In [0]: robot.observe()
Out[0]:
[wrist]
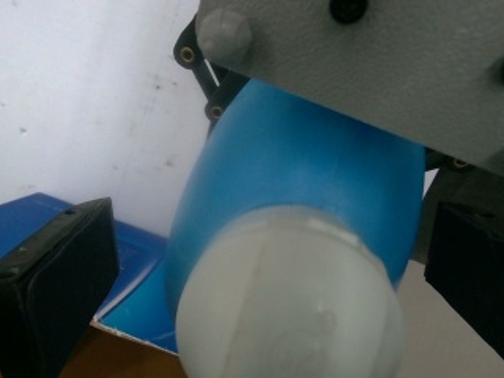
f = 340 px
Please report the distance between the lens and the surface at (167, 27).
Roughly 324 millimetres
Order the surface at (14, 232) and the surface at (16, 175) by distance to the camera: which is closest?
The surface at (14, 232)
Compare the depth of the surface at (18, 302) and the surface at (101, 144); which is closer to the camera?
The surface at (18, 302)
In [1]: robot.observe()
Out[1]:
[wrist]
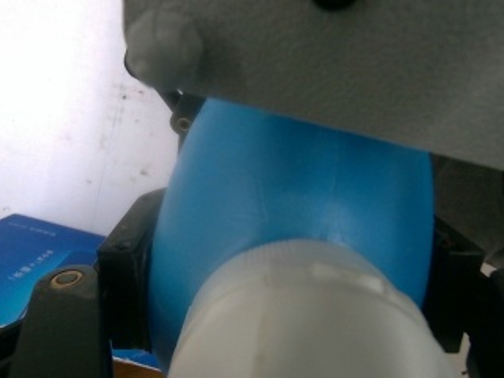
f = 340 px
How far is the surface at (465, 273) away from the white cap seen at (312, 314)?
Roughly 48 millimetres
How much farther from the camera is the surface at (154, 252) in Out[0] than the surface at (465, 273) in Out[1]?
249 millimetres
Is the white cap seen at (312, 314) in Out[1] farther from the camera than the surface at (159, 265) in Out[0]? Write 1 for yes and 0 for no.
0
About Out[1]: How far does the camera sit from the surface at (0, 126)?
Roughly 329 millimetres
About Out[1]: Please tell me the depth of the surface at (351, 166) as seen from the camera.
Roughly 69 millimetres
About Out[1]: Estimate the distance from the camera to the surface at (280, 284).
Roughly 53 millimetres
